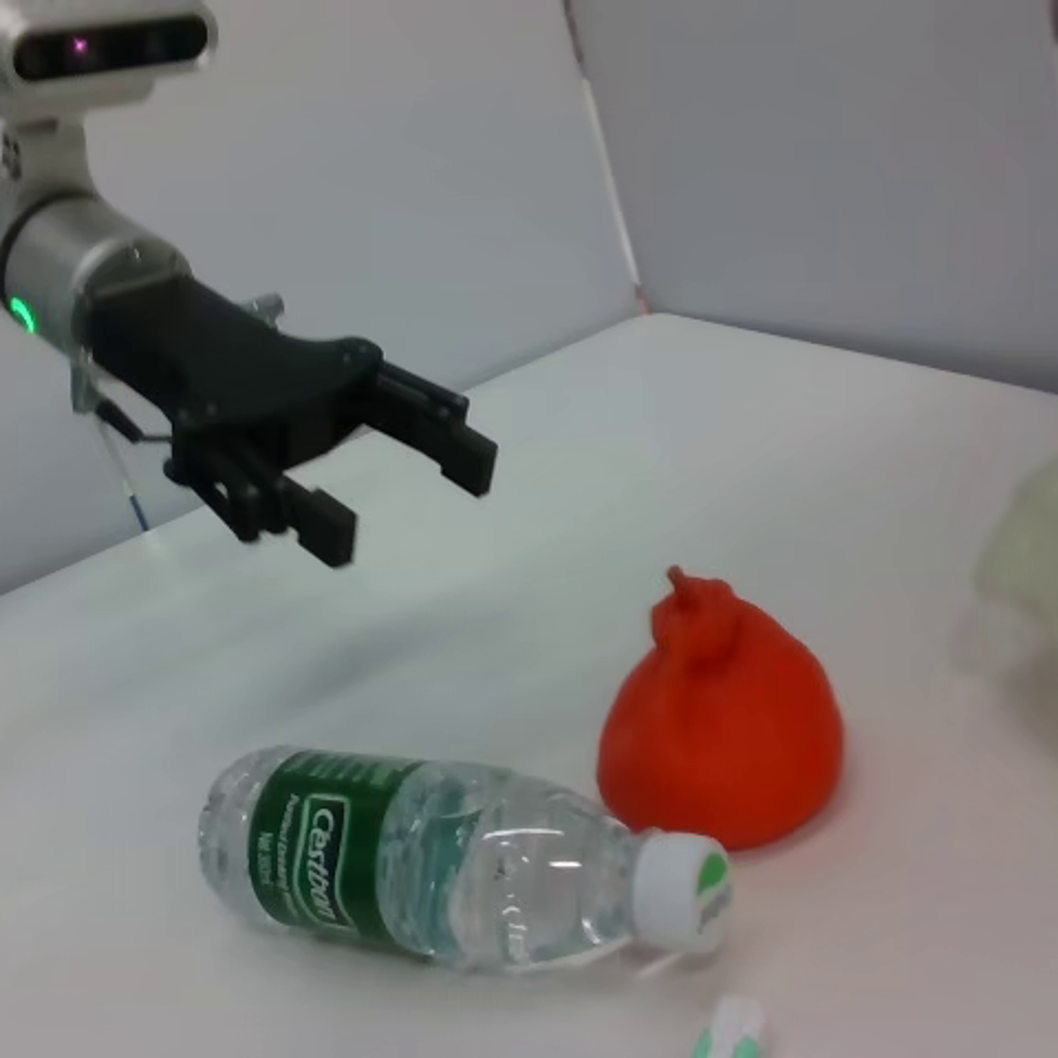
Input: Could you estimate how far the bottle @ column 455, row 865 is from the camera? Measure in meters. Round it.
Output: 0.40 m
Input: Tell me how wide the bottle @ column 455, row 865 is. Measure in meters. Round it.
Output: 0.06 m
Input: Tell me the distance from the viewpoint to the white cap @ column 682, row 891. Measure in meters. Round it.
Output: 0.36 m
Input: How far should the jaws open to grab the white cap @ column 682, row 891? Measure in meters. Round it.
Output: 0.03 m
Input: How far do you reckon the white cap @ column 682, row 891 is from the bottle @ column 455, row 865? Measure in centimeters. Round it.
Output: 7 cm
